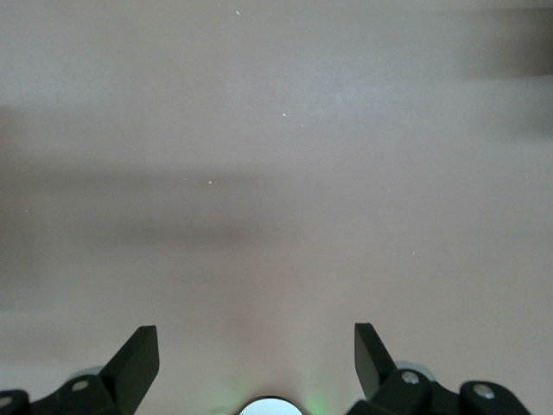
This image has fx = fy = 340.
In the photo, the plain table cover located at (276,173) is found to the right of the gripper.
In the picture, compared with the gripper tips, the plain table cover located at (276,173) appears higher.
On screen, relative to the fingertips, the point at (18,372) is lower.
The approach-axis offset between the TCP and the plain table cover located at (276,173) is 43 centimeters.
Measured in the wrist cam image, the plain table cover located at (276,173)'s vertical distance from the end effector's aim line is 7 centimeters up.
